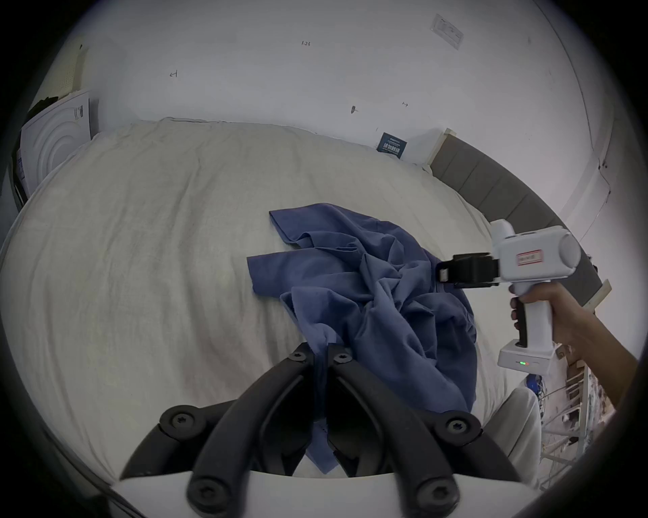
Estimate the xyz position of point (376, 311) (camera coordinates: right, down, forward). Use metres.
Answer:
(0.040, 0.039, 0.141)

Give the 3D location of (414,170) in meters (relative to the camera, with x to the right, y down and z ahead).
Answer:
(0.469, -0.463, 0.859)

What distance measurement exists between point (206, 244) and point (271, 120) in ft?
3.003

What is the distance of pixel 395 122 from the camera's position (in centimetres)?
88.2

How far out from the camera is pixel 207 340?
14.8 centimetres

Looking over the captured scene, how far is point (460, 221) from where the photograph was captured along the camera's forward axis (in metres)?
0.558

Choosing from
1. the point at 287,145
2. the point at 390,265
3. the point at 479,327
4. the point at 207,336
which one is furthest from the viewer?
the point at 287,145

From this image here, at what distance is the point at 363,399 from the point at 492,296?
50.3cm

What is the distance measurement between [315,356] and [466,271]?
0.756ft

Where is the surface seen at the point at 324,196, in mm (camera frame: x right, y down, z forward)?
(0, -125, 367)

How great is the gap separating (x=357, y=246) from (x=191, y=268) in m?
0.209

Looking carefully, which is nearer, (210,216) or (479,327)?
(210,216)

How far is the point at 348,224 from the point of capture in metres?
0.292

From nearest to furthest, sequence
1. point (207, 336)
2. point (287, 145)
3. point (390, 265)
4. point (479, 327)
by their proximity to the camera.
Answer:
1. point (207, 336)
2. point (390, 265)
3. point (479, 327)
4. point (287, 145)

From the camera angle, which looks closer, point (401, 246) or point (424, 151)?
point (401, 246)

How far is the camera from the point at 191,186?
0.882ft

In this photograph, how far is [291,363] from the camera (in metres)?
0.085

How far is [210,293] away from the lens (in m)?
0.178

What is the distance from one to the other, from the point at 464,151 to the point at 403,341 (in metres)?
1.143

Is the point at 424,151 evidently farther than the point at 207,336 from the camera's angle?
Yes

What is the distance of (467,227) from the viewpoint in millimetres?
547

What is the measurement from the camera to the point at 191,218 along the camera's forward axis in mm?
228

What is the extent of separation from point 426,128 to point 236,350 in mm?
1381
